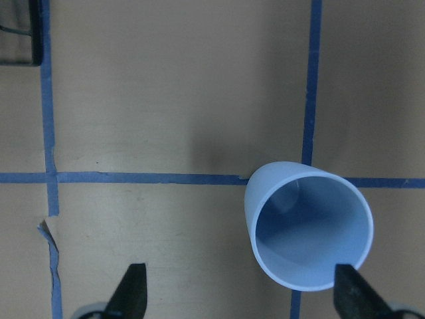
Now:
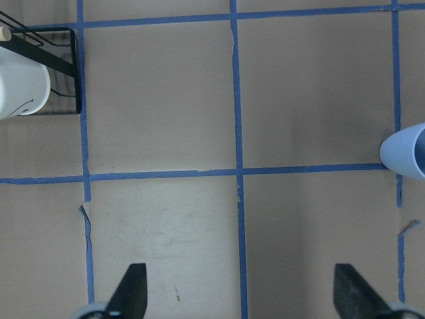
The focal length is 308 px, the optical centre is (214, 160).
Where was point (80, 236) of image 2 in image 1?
[42, 269]
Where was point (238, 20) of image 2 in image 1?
out of view
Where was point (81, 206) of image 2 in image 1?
[43, 222]
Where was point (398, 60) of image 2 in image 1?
out of view
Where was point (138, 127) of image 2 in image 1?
[143, 97]
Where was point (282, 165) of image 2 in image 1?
[372, 175]
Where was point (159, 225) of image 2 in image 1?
[170, 257]
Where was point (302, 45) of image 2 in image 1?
out of view
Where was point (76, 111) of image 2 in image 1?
[32, 62]
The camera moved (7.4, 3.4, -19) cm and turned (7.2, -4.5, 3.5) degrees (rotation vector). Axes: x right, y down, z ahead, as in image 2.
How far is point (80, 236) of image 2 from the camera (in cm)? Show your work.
Match in image 1: (42, 269)
Lens distortion: small
Corrected for the turn = (42, 269) rotated by (-7.2, 4.5, -3.5) degrees = (72, 319)
Disparity in y = 319 - 236 = 83 px
Pixels from centre = 319 - 160 = 159 px
Depth = (focal length × move down - pixels from centre × move ahead) / disparity = (308 × 3.4 - 159 × (-19)) / 83 = (1047.2 - (-3021)) / 83 = 4068.2 / 83 = 49.0 cm
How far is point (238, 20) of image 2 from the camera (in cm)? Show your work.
Match in image 1: out of view, so can't triangulate
Depth by eye ≈ 47.2 cm
